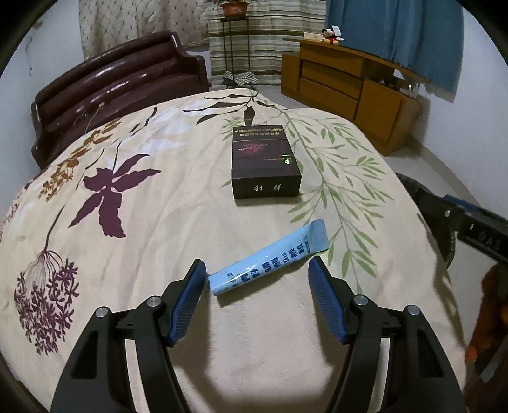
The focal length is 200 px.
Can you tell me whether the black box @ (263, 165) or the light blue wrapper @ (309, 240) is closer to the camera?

The light blue wrapper.

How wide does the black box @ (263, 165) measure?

Roughly 5.3 cm.

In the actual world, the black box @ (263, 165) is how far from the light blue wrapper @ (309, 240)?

Roughly 6.9 cm.

